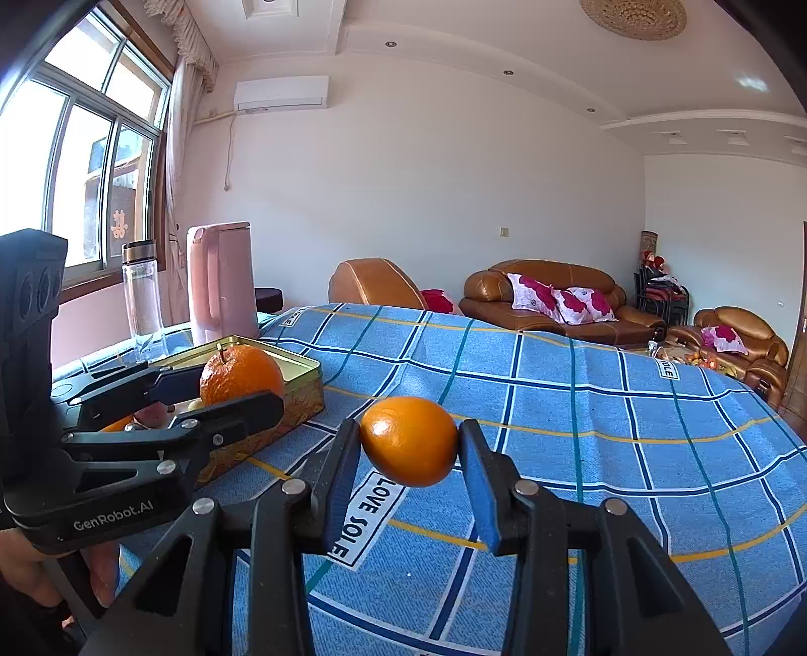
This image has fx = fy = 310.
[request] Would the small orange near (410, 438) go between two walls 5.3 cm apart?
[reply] yes
